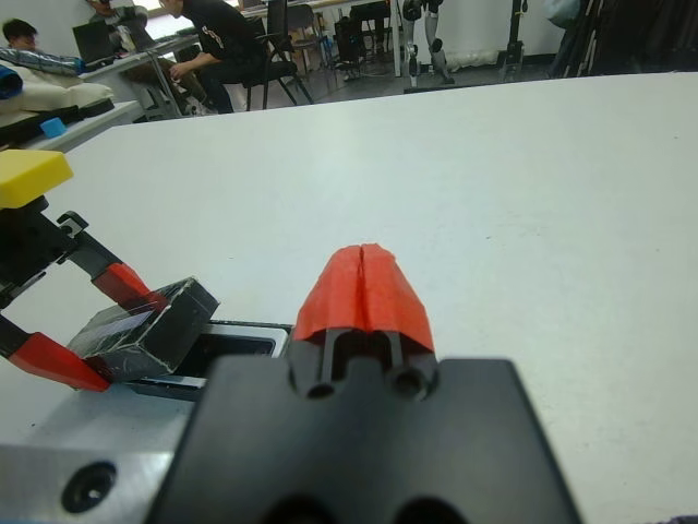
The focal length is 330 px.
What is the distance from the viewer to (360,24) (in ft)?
11.817

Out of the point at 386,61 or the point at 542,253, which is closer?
the point at 542,253

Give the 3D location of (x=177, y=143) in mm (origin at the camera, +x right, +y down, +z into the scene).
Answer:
(-336, -255, 599)

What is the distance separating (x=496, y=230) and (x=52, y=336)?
0.388 metres

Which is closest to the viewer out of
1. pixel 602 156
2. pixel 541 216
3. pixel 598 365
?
pixel 598 365

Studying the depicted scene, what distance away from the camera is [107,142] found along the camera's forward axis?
69.0cm

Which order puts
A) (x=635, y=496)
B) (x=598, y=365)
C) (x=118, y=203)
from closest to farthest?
(x=635, y=496)
(x=598, y=365)
(x=118, y=203)

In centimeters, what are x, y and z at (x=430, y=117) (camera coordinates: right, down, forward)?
(10.5, -24.2, 47.9)

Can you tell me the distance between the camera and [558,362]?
0.183 metres

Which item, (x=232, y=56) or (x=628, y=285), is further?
(x=232, y=56)

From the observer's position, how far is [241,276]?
0.288m

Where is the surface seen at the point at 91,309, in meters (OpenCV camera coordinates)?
(-0.241, 0.025, 0.291)

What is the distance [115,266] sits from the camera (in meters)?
0.210

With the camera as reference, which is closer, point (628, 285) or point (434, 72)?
point (628, 285)

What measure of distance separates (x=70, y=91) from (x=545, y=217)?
4.610 feet

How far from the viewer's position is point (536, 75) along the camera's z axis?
255.9 cm

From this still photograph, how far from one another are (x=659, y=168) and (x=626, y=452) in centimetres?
28.4

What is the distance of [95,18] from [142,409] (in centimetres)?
418.3

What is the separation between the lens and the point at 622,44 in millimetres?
2014

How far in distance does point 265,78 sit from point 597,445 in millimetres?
3102

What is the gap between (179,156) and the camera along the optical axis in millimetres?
544

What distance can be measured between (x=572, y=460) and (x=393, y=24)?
4.195 metres

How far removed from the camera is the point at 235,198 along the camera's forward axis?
39.9 centimetres
